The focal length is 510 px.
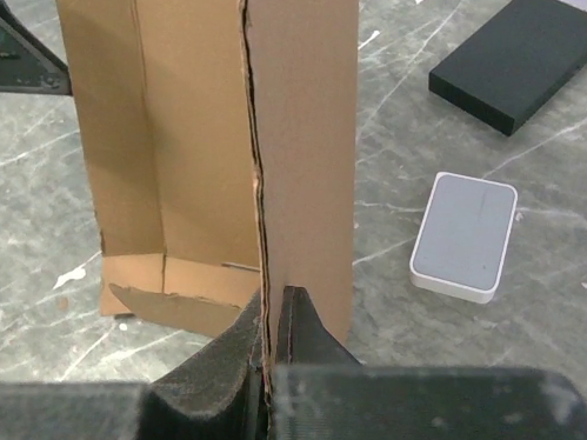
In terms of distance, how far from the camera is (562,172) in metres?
0.451

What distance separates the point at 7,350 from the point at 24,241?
11.4 centimetres

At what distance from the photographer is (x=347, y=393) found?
0.033 m

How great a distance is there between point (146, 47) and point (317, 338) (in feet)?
1.101

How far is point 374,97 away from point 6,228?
40.8 centimetres

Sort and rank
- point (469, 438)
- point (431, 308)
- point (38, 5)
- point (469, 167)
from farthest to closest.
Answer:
point (38, 5), point (469, 167), point (431, 308), point (469, 438)

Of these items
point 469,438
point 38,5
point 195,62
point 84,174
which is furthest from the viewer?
point 38,5

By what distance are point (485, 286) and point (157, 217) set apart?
0.276 meters

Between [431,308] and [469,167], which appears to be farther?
[469,167]

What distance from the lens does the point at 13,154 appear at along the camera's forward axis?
592mm

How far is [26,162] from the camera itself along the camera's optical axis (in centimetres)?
58.1

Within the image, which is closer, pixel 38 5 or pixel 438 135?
pixel 438 135

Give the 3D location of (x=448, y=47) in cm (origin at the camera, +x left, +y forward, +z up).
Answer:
(-16.9, 55.4, 18.7)

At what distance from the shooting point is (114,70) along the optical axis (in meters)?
0.385

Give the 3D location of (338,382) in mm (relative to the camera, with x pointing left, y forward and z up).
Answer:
(-3, 33, -11)

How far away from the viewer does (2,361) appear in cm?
45.7

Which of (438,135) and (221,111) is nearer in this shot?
(221,111)

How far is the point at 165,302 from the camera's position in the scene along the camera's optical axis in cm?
43.2

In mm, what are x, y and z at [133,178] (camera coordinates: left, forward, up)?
(132, 425, 34)

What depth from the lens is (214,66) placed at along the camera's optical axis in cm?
37.8

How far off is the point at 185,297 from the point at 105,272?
8.5cm

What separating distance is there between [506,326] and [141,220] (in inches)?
12.30

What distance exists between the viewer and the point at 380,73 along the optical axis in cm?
55.1
